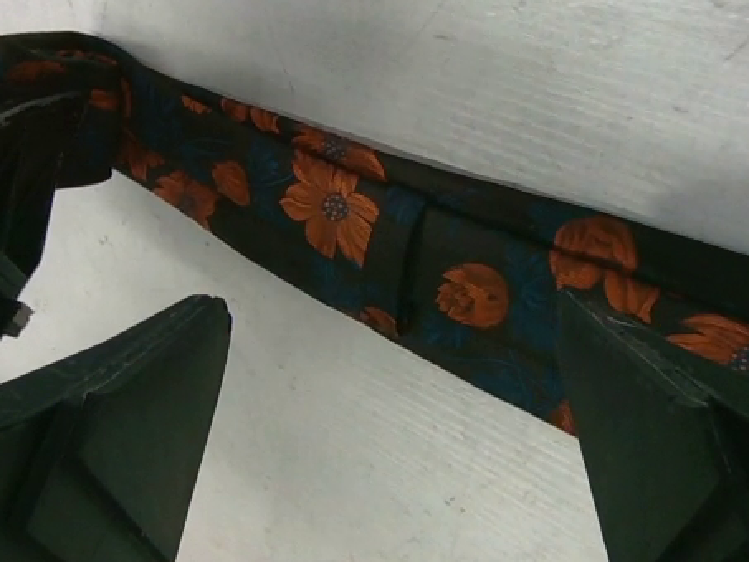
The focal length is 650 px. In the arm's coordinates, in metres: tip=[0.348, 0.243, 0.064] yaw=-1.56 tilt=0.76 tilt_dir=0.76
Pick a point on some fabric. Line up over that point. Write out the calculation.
Fabric: at (453, 263)
Spot straight below the gripper: (484, 213)
Gap right in the image ≈ -0.008 m
Gap up in the image ≈ -0.018 m
Image right, in the arm's axes = (cos(yaw), sin(yaw)) = (cos(-1.56), sin(-1.56)) = (0.011, -1.000)
Image up, in the arm's axes = (-sin(yaw), cos(yaw)) = (1.000, 0.011)
Move = gap right × image right + gap up × image up = -0.008 × (0.011, -1.000) + (-0.018) × (1.000, 0.011) = (-0.018, 0.008) m
Goal = tip + move = (0.348, 0.243) + (-0.018, 0.008) = (0.330, 0.251) m
Length of the move = √((-0.018)² + 0.008²) = 0.01970 m
Lined up before the move (within 0.02 m)? 0.01970 < 0.02, so yes
